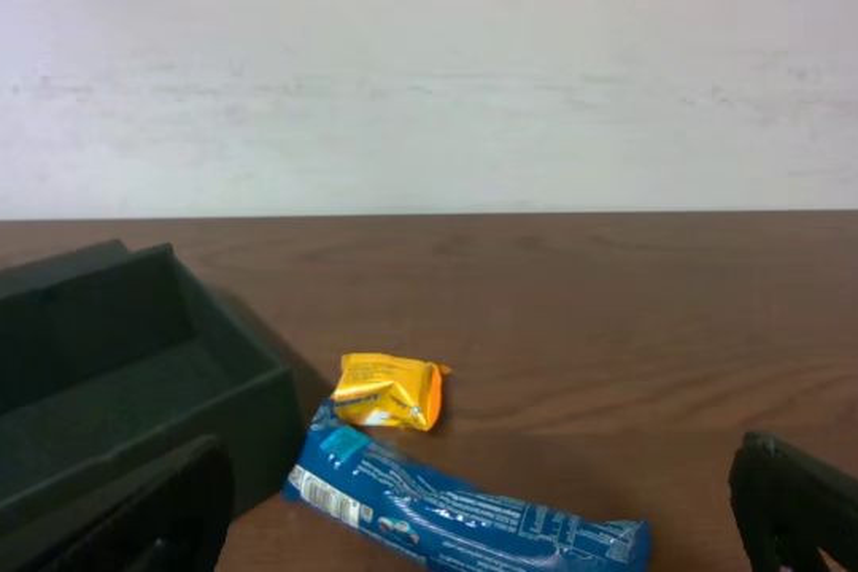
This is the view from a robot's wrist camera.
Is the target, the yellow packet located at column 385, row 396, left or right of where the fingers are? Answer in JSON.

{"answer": "left"}

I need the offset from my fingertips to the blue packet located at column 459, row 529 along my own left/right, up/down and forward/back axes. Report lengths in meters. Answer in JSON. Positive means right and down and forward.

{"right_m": -0.008, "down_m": 0.118, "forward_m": 0.086}

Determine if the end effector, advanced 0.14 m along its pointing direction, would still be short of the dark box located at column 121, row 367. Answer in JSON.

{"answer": true}

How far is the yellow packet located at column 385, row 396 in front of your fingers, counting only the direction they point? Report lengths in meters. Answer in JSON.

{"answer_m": 0.180}

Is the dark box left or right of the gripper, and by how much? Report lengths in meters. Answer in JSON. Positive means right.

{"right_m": -0.258}

